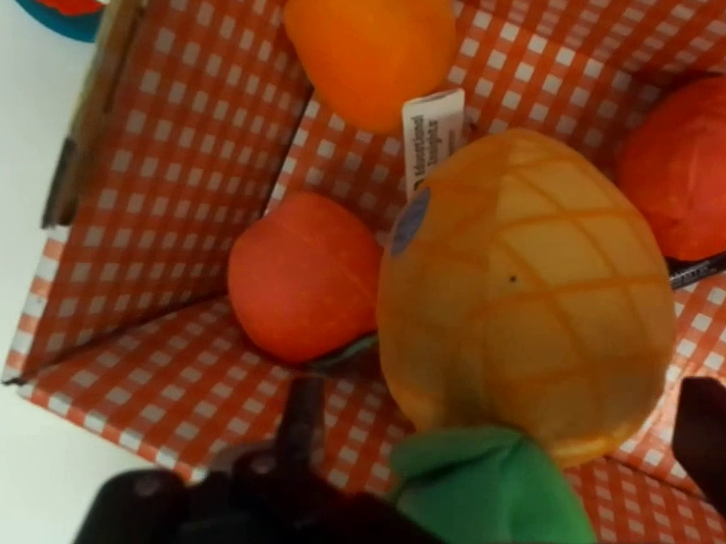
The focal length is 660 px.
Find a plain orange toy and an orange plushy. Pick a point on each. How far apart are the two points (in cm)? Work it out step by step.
Plain orange toy: at (715, 157), depth ≈ 18.1 cm
Orange plushy: at (373, 38), depth ≈ 18.6 cm
Gap in the image plane ≈ 10.0 cm
Depth gap = 18.6 − 18.1 = 0.5 cm
Distance = √(gap in the image plane² + depth gap²) = √(10.0² + 0.5²) = 10.0 cm
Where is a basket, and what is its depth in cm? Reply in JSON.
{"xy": [202, 131], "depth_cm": 19.1}
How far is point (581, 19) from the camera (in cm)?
20.4
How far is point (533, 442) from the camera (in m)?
0.151
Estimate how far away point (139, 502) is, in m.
0.103
